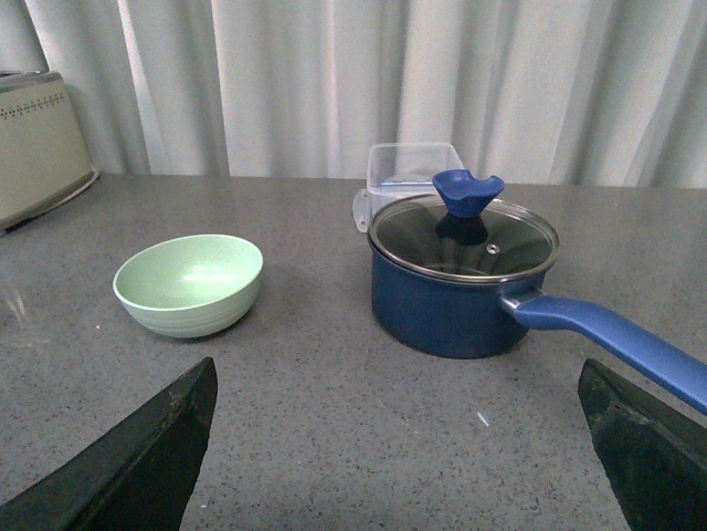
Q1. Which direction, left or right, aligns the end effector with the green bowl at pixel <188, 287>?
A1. left

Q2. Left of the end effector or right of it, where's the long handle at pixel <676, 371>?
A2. right

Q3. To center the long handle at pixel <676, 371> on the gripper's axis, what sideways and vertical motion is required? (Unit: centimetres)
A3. right: 16.5 cm, down: 9.5 cm

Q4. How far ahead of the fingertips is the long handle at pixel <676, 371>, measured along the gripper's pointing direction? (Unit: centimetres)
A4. 10.1 cm

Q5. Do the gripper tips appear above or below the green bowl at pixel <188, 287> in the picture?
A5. below

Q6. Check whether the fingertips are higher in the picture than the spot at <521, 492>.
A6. yes

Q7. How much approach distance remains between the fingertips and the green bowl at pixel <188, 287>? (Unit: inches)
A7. 12.3 in

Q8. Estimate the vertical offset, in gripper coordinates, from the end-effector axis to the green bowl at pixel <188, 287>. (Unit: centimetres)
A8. down: 17.5 cm

